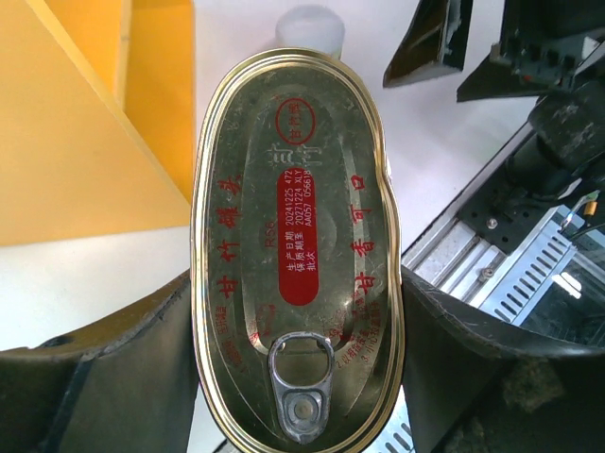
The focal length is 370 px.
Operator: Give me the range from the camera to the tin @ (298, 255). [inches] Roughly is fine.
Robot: That's 5 inches.
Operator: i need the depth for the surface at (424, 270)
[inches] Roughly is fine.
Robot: The depth is 15 inches.
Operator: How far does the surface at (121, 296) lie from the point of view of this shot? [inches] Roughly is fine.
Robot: I'd estimate 15 inches.
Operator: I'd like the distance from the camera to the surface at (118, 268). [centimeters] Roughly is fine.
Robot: I'd estimate 39 centimeters.
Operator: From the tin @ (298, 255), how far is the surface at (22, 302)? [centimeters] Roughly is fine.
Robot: Around 40 centimeters.
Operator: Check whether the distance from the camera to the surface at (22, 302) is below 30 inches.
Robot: yes
